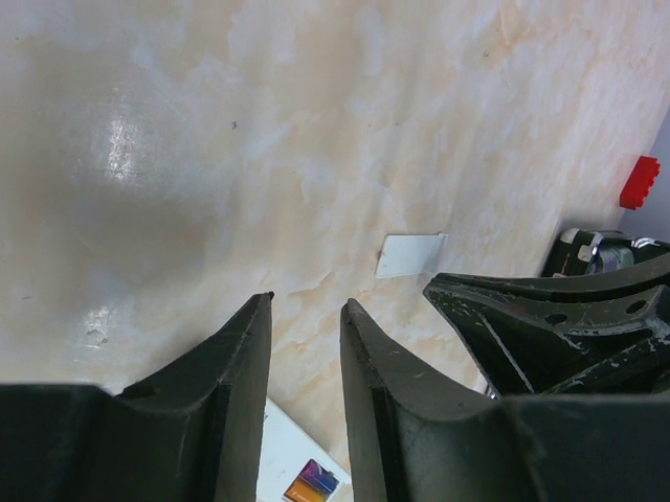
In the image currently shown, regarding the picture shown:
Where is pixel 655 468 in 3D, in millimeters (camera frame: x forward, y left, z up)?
(32, -22, -15)

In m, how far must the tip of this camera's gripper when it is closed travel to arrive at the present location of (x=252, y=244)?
0.04

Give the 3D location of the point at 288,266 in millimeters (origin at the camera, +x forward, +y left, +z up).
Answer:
(189, 20, -6)

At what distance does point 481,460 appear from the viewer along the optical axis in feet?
0.14

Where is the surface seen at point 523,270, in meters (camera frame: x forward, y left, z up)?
(0.429, -0.173, -0.018)

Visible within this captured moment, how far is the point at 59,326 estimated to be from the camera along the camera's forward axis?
0.410 feet

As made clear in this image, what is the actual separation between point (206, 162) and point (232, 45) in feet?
0.12

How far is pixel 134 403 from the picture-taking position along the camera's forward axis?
63 mm

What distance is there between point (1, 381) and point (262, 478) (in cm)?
11.5

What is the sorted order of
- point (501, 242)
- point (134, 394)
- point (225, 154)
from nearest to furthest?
point (134, 394), point (225, 154), point (501, 242)

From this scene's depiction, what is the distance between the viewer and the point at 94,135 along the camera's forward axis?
0.12 m

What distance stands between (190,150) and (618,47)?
0.42m

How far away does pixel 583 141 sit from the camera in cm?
42.7

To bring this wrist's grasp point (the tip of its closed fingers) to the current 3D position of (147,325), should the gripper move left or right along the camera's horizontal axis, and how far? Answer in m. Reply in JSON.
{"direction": "left", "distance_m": 0.052}

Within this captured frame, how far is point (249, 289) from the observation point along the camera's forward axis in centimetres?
17.7

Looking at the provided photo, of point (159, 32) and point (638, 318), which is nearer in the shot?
point (159, 32)

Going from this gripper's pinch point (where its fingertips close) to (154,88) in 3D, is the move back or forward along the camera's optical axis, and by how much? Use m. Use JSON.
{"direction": "back", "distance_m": 0.026}

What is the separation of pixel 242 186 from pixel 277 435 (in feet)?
0.35

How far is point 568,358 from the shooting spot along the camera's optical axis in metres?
0.21

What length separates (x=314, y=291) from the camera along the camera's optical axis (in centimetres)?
20.8

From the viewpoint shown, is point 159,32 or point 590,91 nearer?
point 159,32

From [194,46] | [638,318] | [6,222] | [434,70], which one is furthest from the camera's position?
[434,70]

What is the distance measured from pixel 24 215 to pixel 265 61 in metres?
0.09

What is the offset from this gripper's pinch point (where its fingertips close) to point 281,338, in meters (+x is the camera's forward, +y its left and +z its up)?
(0.053, 0.014, -0.020)

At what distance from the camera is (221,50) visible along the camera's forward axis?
13.3 centimetres

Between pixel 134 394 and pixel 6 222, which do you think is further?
pixel 6 222

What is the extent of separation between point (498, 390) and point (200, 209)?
0.622 feet
